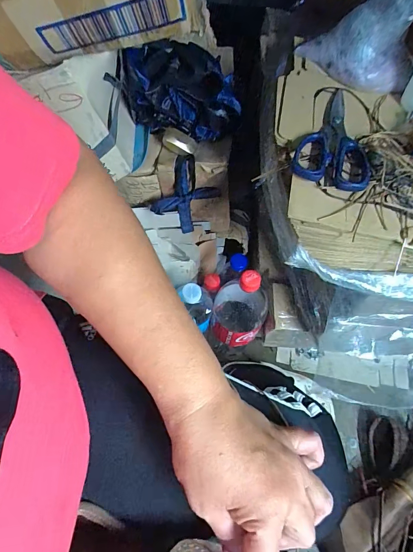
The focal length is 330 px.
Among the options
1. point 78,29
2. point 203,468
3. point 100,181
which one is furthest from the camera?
point 78,29

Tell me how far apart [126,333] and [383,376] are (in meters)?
0.69

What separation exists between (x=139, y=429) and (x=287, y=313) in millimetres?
368

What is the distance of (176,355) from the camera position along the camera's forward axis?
0.22 meters

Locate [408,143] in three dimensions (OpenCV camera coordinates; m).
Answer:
(0.241, -0.158, 0.394)

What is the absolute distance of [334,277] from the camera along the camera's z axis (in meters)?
0.35

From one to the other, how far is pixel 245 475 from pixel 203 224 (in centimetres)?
45.0

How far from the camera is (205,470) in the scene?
7.98 inches

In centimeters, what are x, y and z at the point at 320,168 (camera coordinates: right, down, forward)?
(12.4, -11.7, 35.9)

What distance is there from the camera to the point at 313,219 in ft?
1.12

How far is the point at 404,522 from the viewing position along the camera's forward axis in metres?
0.53

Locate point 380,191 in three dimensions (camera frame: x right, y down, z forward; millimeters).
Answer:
(189, -91, 359)

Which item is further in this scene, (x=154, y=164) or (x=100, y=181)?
(x=154, y=164)

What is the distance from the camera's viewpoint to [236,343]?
1.958 ft

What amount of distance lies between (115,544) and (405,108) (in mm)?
571

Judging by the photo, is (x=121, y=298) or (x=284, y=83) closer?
(x=121, y=298)

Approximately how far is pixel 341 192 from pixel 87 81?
0.31 metres

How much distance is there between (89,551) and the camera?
0.812 ft

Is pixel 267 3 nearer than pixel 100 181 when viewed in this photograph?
No

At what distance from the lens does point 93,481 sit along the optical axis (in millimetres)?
249

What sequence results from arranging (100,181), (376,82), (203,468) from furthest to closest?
(376,82) → (100,181) → (203,468)

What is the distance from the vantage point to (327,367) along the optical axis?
73.7 cm

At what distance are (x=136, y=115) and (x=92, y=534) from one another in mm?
520
